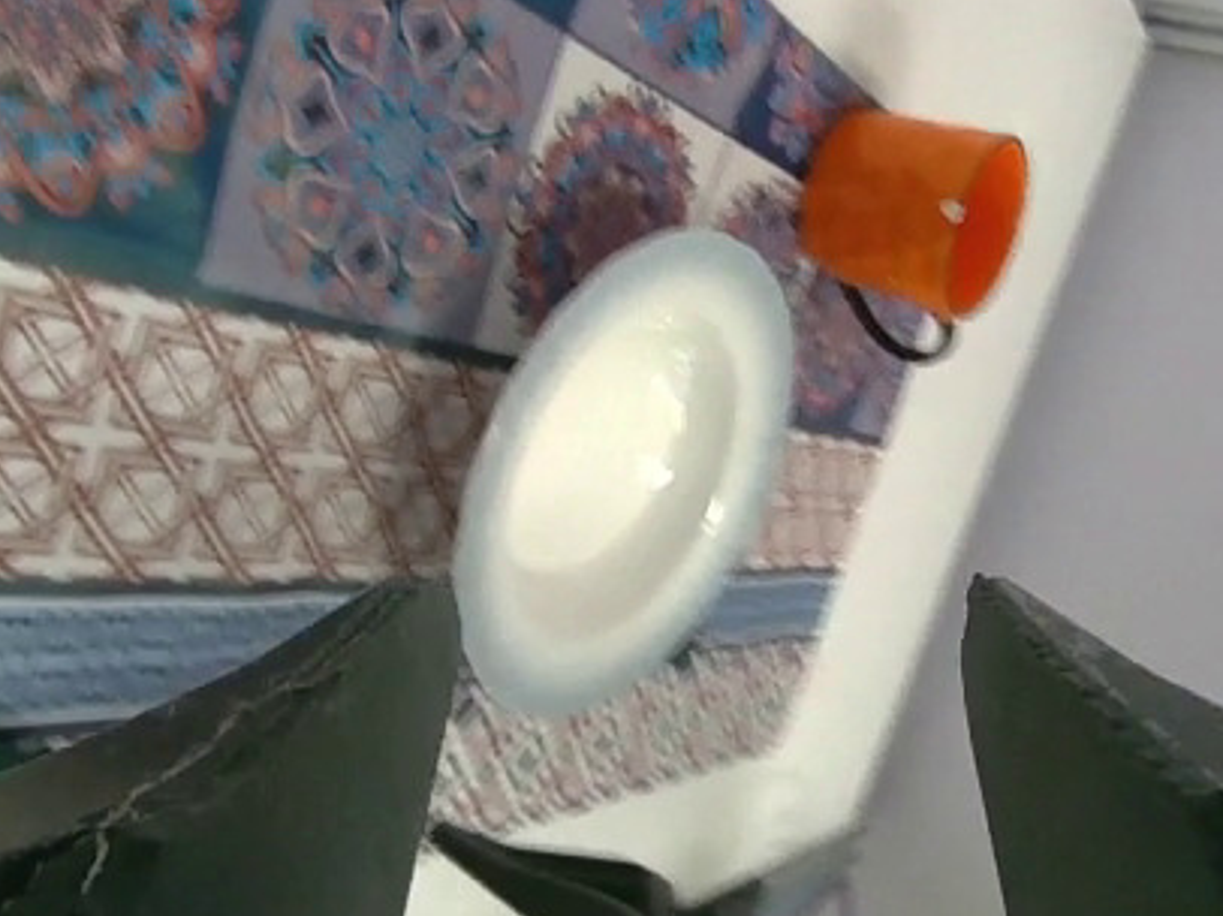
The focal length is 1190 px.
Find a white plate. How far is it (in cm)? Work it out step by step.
Position in the image: (628, 459)
Endpoints: (531, 710), (721, 235)
Size in pixels = √((721 − 531)² + (710 − 235)²) = 512 px
Actual size ≈ 20.3 cm
Distance = focal length × actual size ÷ size in pixels = 1190 × 20.3 ÷ 512 = 47.2 cm
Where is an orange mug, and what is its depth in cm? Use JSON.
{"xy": [917, 203], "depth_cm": 54.2}
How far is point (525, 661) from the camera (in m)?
0.460
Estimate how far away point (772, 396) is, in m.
0.544
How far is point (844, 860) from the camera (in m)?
1.049
